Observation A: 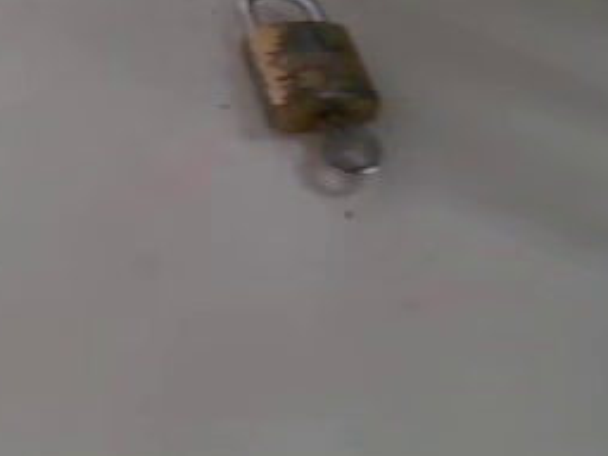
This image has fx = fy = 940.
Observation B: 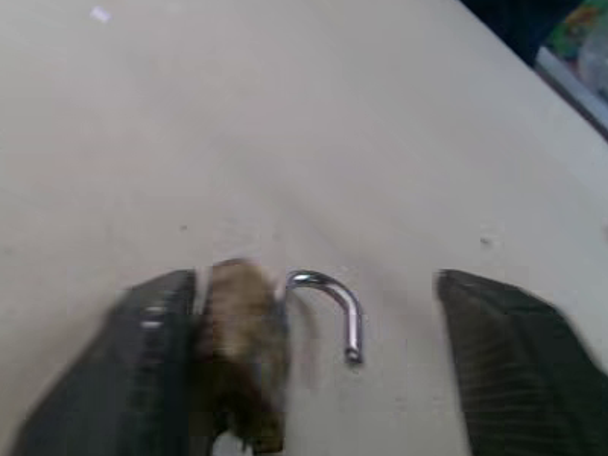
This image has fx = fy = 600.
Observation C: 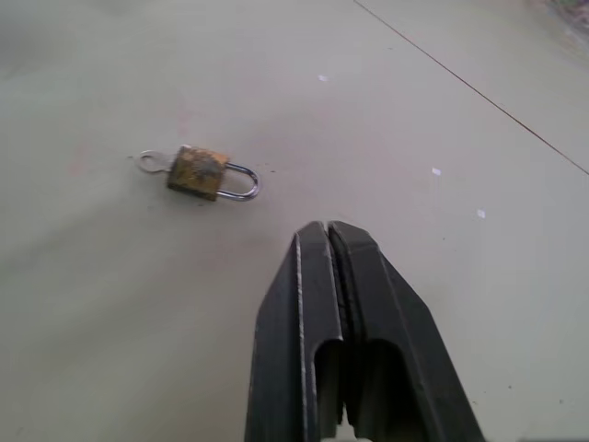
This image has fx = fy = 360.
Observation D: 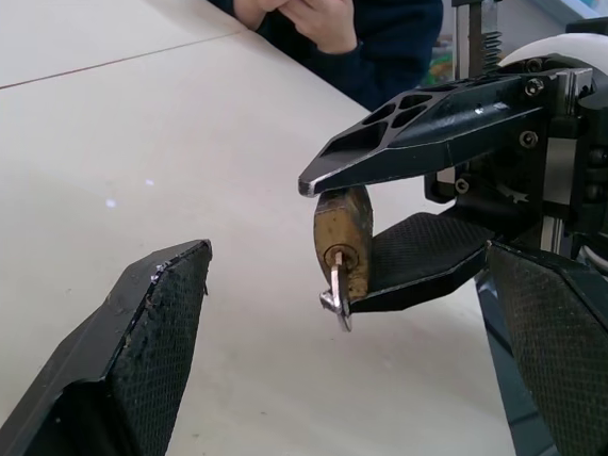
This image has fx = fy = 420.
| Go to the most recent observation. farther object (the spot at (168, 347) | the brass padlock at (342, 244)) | The brass padlock at (342, 244) |
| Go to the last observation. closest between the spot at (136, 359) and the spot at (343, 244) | The spot at (136, 359) |
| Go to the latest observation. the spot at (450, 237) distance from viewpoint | 5.1 inches |
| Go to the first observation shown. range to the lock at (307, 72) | 7.5 inches |
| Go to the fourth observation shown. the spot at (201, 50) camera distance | 17.7 inches |
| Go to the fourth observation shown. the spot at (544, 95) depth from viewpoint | 4.5 inches |
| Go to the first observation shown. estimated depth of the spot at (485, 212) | 7.3 inches |
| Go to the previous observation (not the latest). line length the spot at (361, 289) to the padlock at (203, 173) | 3.9 inches |
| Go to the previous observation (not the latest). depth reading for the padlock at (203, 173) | 5.8 inches |
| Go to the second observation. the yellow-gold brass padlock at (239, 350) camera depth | 3.6 inches |
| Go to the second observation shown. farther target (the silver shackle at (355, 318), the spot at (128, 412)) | The silver shackle at (355, 318) |
